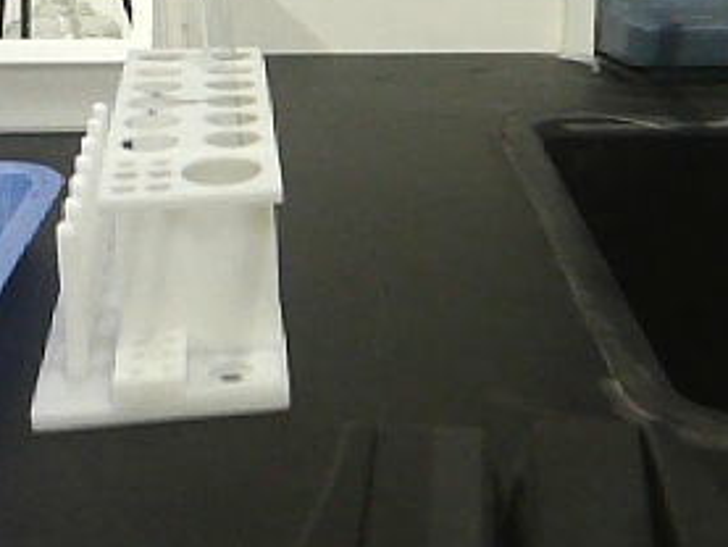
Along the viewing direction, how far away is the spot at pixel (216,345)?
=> About 55.3 centimeters.
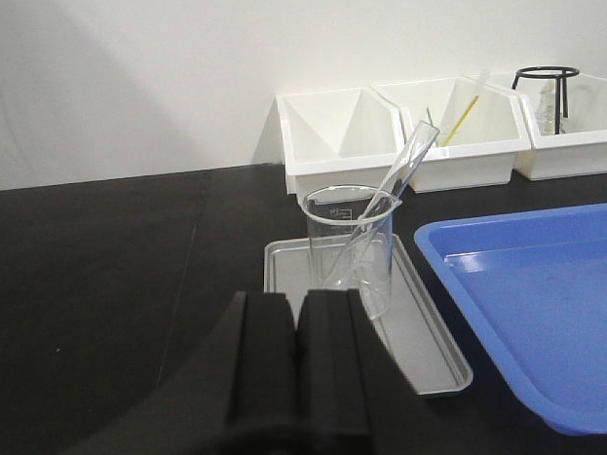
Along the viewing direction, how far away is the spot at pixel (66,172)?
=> About 79.7 centimeters.
